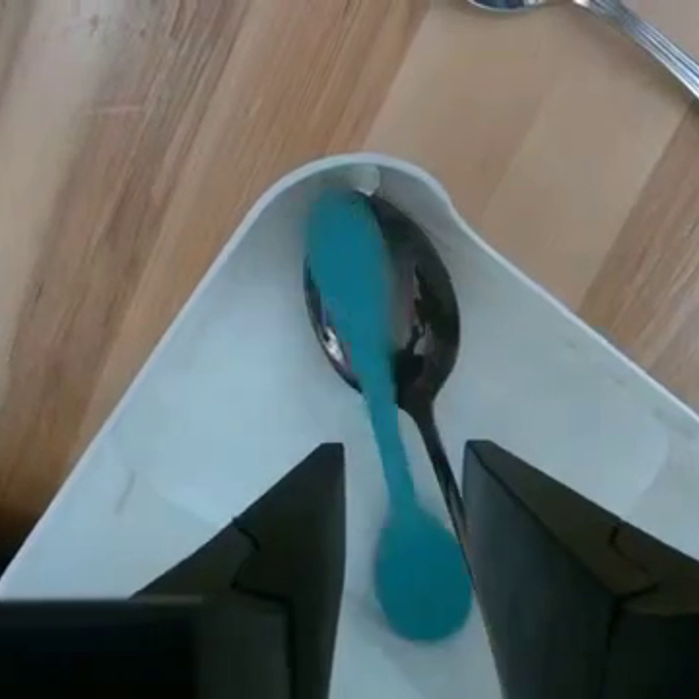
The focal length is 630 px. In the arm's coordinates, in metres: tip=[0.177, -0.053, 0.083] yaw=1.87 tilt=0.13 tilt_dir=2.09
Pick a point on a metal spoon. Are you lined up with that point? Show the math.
Metal spoon: pixel (420, 321)
Where the gripper would land: (361, 349)
Error right in the picture ≈ 0.017 m
Error up in the picture ≈ 0.006 m
Picture right, in the arm's axes = (cos(yaw), sin(yaw)) = (cos(1.87), sin(1.87)) = (-0.295, 0.956)
Picture up, in the arm's axes = (-sin(yaw), cos(yaw)) = (-0.956, -0.295)
Move = error right · picture right + error up · picture up = 0.017 · (-0.295, 0.956) + 0.006 · (-0.956, -0.295) = (-0.011, 0.014) m
New position = tip + move = (0.177, -0.053) + (-0.011, 0.014) = (0.166, -0.039) m
Length of the move = √((-0.011)² + 0.014²) = 0.018 m
Lined up (within 0.02 m)? 0.018 < 0.02, so yes
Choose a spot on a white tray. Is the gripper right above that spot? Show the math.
White tray: pixel (216, 447)
Where the gripper would land: (361, 349)
Error right in the picture ≈ -0.045 m
Error up in the picture ≈ -0.043 m
Picture right, in the arm's axes = (cos(yaw), sin(yaw)) = (cos(1.87), sin(1.87)) = (-0.295, 0.956)
Picture up, in the arm's axes = (-sin(yaw), cos(yaw)) = (-0.956, -0.295)
Move = error right · picture right + error up · picture up = -0.045 · (-0.295, 0.956) + (-0.043) · (-0.956, -0.295) = (0.054, -0.030) m
New position = tip + move = (0.177, -0.053) + (0.054, -0.030) = (0.231, -0.083) m
Length of the move = √(0.054² + (-0.030)²) = 0.062 m
Lined up (within 0.02 m)? 0.062 ≥ 0.02, so no
